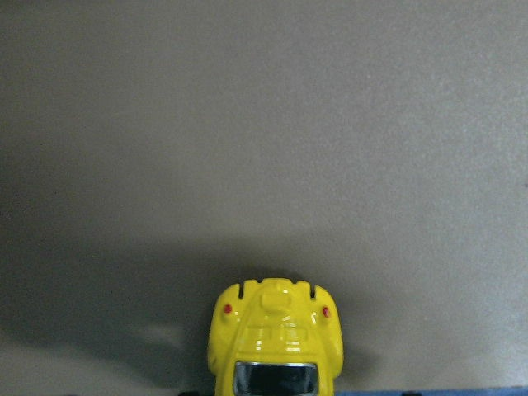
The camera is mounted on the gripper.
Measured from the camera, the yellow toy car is 0.12 m away.
